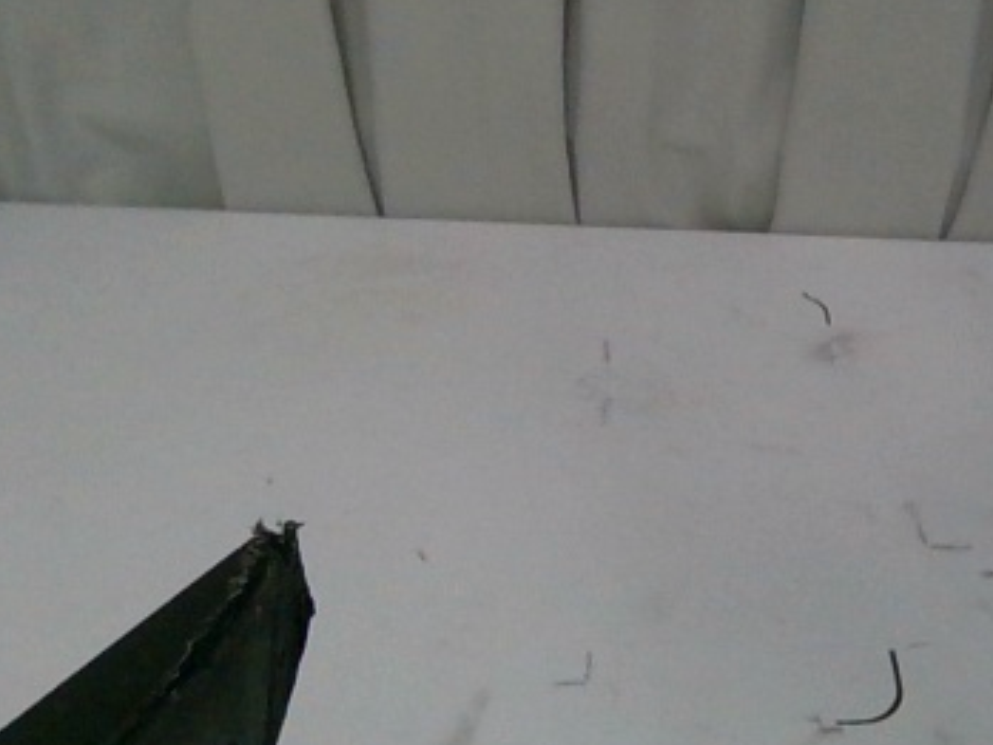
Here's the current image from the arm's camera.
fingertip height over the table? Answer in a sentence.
The tips are 26.0cm up.
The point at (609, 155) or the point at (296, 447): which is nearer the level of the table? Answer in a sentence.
It's the point at (296, 447).
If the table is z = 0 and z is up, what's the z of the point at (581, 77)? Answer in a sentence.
It's 10.5cm up.
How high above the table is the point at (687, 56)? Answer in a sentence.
It's 12.0cm up.
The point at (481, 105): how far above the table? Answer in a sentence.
It's 8.5cm up.
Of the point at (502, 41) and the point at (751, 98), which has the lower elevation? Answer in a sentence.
It's the point at (751, 98).
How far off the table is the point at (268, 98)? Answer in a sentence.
Its height is 8.7cm.
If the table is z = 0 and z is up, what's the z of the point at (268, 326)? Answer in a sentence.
It's 0.0cm up.
